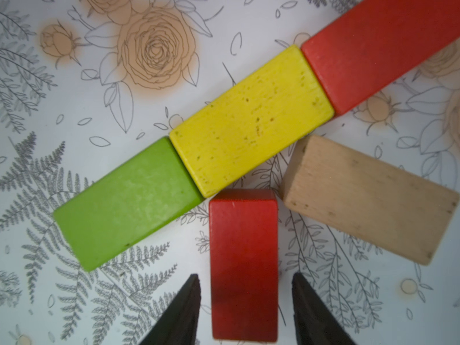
- How far ahead of the fingertips, along the gripper's axis, is the yellow block near (251, 120) (inches)?
- 0.6 inches
- how far r the fingers from the red block near (244, 239)
I need it in inches.
- 1.1 inches
- I'm the arm. In my wrist camera, how far is the yellow block near (251, 120) above or below where I'm pointing (inches)?
- 2.8 inches up
